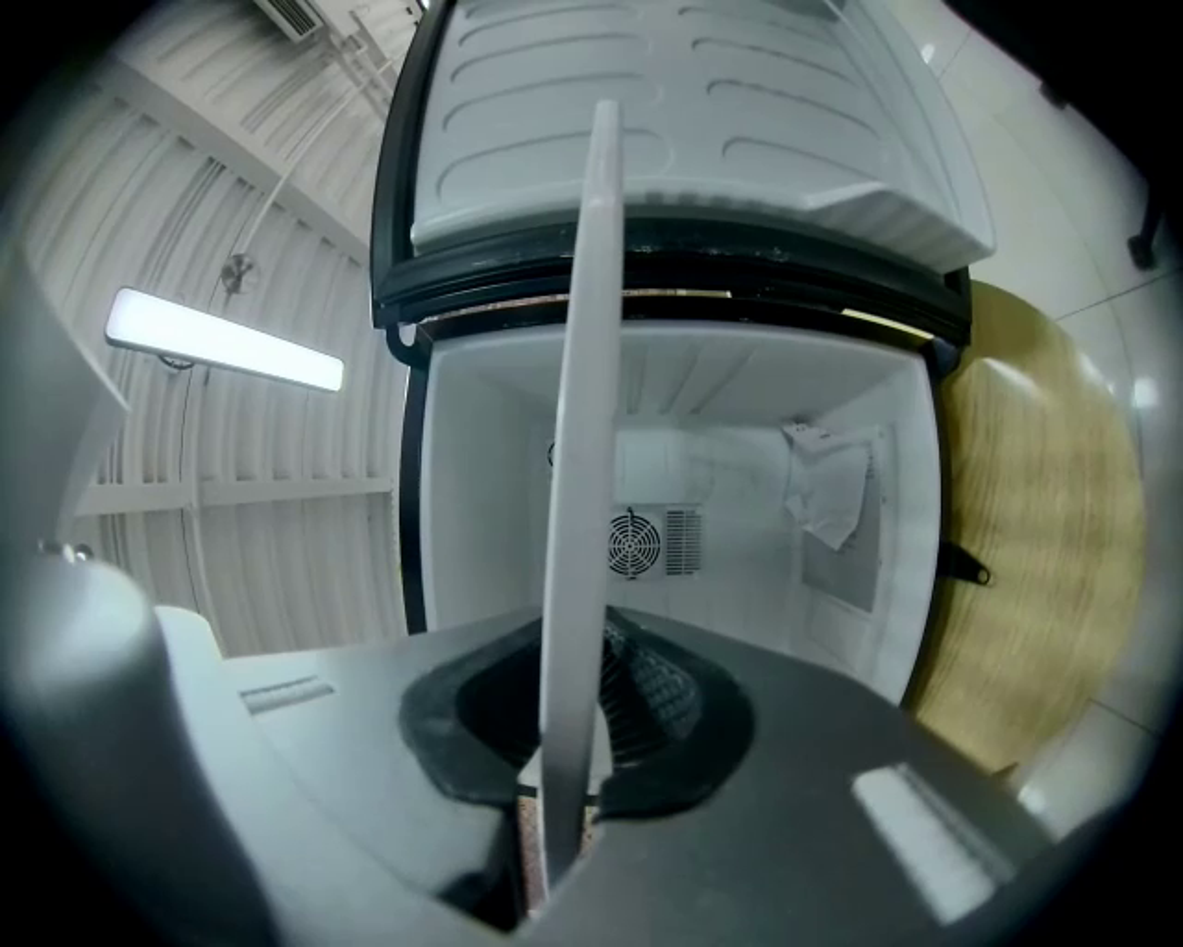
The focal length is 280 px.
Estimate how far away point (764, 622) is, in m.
0.22
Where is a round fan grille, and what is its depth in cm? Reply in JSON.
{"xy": [634, 541], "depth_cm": 24.4}
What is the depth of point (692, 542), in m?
0.24
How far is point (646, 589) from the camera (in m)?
0.24
